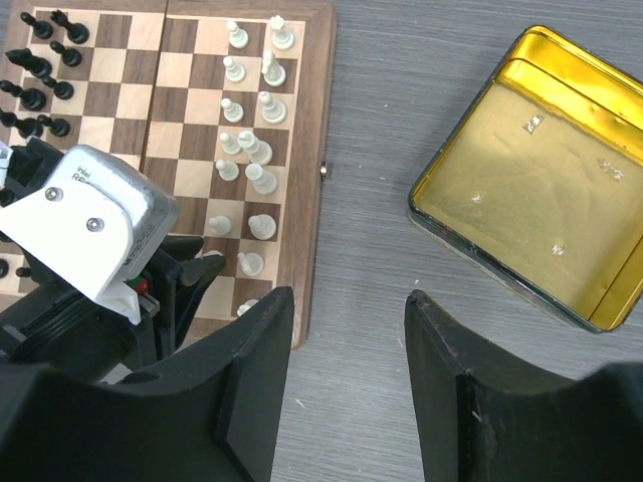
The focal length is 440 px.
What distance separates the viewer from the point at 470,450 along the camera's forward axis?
0.064 meters

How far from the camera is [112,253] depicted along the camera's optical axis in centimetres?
16.8

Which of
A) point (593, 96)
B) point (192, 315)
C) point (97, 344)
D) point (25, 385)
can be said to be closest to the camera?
point (25, 385)

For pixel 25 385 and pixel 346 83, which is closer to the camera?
pixel 25 385

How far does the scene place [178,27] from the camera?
380 mm

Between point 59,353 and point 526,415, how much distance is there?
21.9cm

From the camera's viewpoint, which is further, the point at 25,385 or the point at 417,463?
the point at 417,463

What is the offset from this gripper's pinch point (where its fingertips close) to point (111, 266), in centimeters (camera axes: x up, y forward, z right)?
(1.0, 2.0, -8.7)

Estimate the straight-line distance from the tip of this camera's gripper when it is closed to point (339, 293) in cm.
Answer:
21.2

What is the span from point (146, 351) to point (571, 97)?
36.2 centimetres

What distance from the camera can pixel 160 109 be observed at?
1.221ft

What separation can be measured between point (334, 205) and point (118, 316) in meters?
0.197

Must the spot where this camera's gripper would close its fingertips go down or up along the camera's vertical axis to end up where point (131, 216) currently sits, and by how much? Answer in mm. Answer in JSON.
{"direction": "up", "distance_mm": 29}

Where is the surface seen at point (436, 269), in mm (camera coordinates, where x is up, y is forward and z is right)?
(-24, 350, 95)

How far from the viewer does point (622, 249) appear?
328mm

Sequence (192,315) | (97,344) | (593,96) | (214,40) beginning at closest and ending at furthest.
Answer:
1. (97,344)
2. (192,315)
3. (593,96)
4. (214,40)

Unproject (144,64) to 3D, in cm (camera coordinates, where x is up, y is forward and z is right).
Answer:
(14.9, 37.9, -14.9)

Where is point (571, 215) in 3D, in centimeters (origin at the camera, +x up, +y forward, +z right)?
(2.1, 33.6, 20.2)

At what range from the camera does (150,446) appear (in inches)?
2.14

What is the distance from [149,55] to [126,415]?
1.299 feet

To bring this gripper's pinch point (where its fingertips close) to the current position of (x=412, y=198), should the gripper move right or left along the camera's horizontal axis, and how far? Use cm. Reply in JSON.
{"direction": "right", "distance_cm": 5.7}

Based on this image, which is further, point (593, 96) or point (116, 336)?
point (593, 96)

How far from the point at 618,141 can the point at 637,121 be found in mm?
20

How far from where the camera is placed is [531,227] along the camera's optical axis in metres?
0.339

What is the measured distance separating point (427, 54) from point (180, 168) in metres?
0.231

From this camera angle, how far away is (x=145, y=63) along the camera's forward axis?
14.94 inches

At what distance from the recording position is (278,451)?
0.351m
